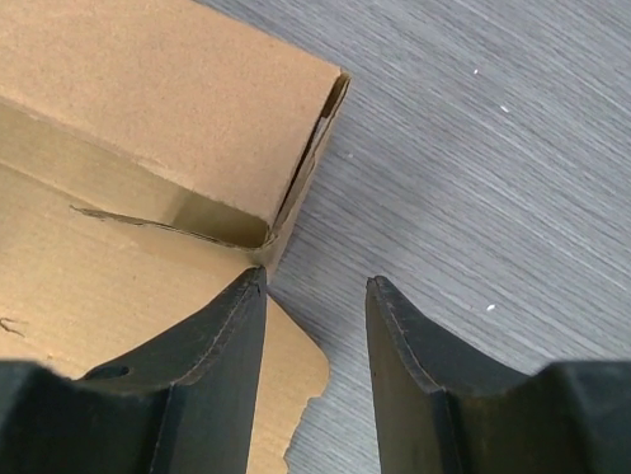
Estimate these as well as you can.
Quick one: depth of pixel (583, 403)? That's 3.4 centimetres.
Which is farther from the spot the photo was taken from, pixel (494, 19) or pixel (53, 52)? Pixel (494, 19) is deeper.
Can you tell if pixel (191, 109) is closer to the camera than pixel (301, 308)? Yes
Pixel (362, 383) is how far from the camera? Estimated at 21.9 centimetres.
Compute the depth of pixel (503, 173) in camera coordinates. Maybe 22.4 centimetres.
